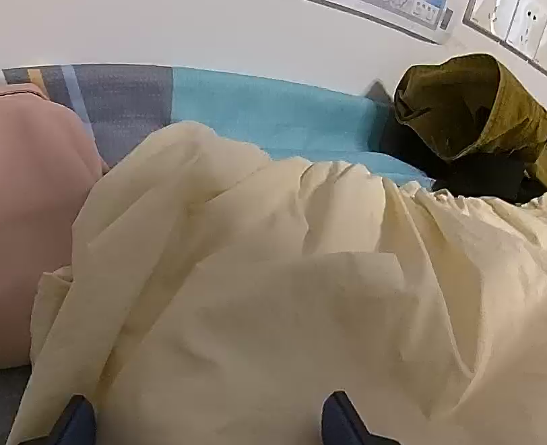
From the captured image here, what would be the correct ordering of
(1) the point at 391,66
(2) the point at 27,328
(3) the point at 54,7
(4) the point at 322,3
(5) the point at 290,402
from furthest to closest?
(1) the point at 391,66 → (4) the point at 322,3 → (3) the point at 54,7 → (2) the point at 27,328 → (5) the point at 290,402

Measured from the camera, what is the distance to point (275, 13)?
0.365 meters

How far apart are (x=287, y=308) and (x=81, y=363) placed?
0.222 ft

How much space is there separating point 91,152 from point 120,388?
156 mm

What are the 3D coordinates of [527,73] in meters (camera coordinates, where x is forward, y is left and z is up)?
(0.533, -0.401, 0.243)

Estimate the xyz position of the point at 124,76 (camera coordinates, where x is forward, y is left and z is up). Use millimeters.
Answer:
(331, 122, 131)

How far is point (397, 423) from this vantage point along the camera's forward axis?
0.388ft

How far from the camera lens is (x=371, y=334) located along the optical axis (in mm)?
135

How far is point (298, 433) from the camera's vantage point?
10.6 cm

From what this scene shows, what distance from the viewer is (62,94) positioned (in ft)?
1.005

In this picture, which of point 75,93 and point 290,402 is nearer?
point 290,402

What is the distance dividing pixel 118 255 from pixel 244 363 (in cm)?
5.4

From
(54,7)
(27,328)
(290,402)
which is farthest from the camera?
(54,7)

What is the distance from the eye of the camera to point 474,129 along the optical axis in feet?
1.325

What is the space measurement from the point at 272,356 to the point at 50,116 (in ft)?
0.633

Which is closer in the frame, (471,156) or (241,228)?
(241,228)

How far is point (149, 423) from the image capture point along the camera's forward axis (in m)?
0.099

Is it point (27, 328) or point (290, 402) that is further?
point (27, 328)

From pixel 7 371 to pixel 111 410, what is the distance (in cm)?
7.1

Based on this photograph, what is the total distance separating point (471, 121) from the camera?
0.404 meters

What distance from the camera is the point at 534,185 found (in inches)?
16.40

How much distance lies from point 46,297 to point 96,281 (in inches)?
0.89

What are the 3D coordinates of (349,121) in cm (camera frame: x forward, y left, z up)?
(45.0, -8.6, 11.3)
